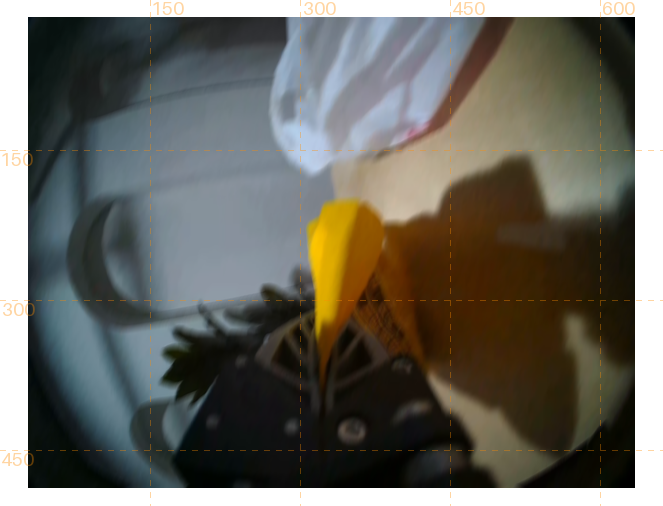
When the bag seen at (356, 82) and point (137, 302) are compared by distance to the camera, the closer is the bag seen at (356, 82).
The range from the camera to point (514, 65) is 0.1 metres.
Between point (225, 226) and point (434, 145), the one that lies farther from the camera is point (225, 226).
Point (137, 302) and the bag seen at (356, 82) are 1.8 metres apart.
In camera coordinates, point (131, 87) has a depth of 1.3 metres.
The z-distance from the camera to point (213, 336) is 1.3 metres.
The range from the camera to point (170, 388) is 1.2 metres.
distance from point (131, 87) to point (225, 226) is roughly 1.3 metres
